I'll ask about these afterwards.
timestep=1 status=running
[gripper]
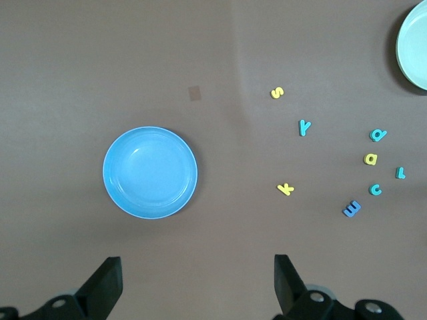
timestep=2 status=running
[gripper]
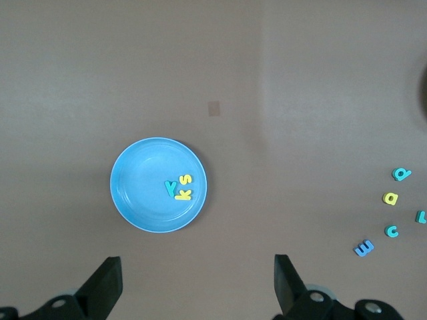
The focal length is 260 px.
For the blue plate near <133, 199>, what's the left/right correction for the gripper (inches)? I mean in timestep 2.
left: 6.5 in
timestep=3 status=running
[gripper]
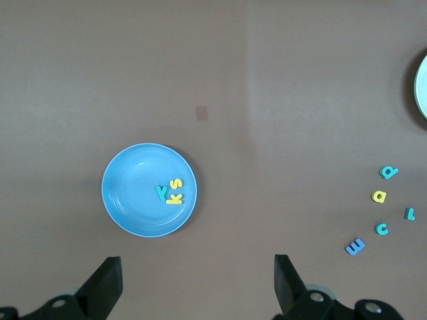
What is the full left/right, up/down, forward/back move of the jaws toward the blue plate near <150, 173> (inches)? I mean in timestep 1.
left: 5.2 in, then up: 0.2 in, then forward: 15.9 in
